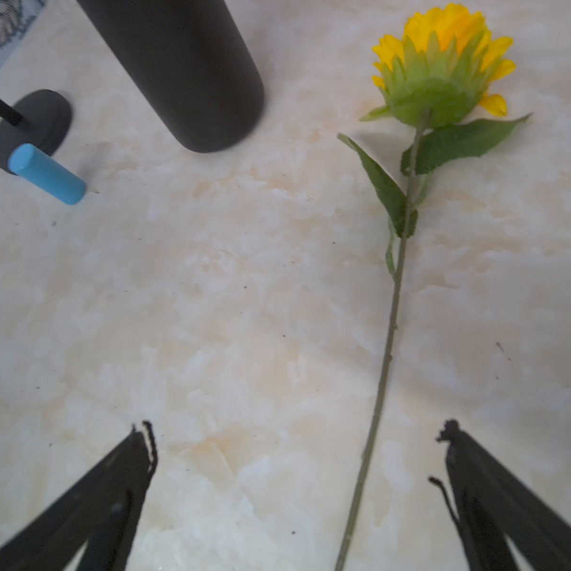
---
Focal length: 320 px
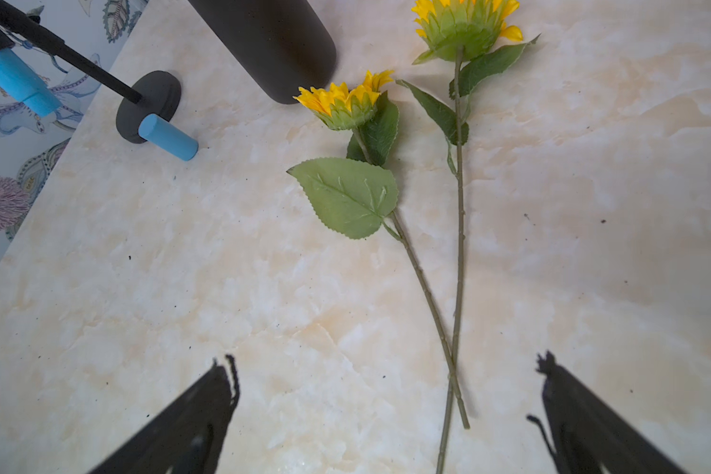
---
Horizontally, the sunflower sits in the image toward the right.
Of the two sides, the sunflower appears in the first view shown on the right.
